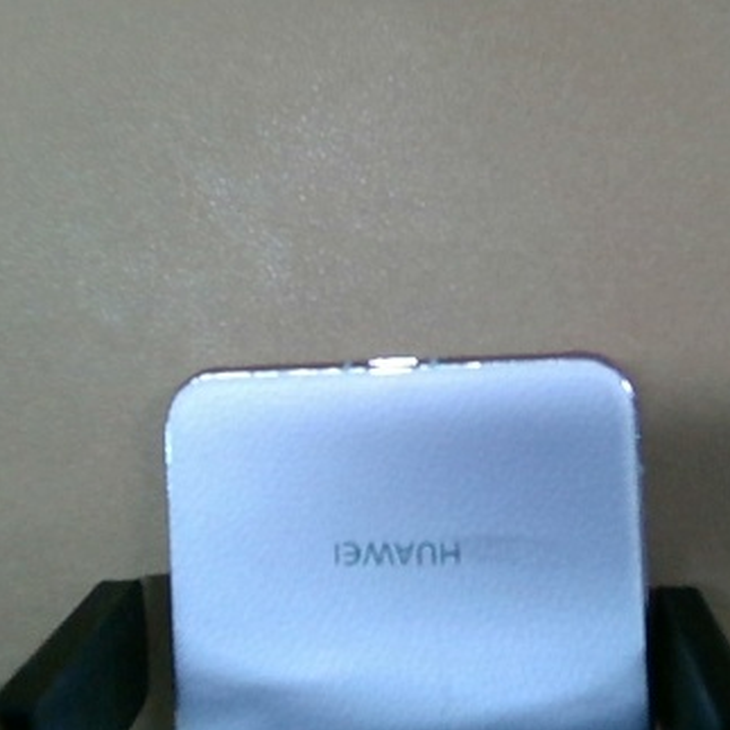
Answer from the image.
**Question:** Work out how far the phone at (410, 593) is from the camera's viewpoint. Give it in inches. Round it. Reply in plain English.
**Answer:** Measured from the camera, the phone at (410, 593) is 5 inches away.

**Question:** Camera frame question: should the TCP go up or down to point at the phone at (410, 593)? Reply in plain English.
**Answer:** To face the phone at (410, 593) head-on, the arm should shift in its camera frame up.

